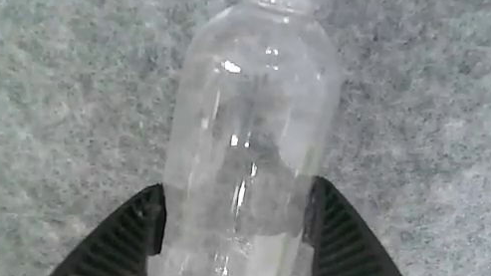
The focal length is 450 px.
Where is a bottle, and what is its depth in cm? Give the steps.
Pixel: (257, 96)
Edges: (169, 143), (316, 172)
Size in pixels = √((316 − 169)² + (172 − 143)²) = 150 px
Physical size ≈ 4.7 cm
Depth = focal length × physical size ÷ size in pixels = 450 × 4.7 ÷ 150 = 14.1 cm
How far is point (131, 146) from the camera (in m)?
0.140
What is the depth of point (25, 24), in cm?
12.7
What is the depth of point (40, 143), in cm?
13.7
